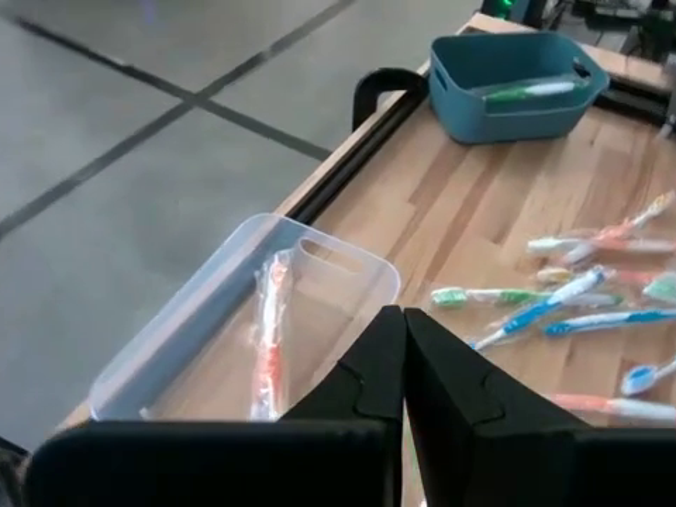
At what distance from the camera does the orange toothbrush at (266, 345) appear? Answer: The orange toothbrush at (266, 345) is at a depth of 38.7 centimeters.
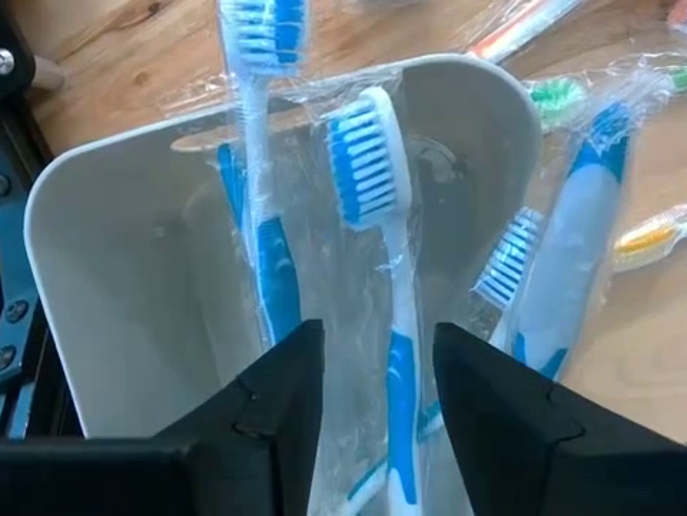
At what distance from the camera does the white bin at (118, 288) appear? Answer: The white bin at (118, 288) is at a depth of 15.6 centimeters.
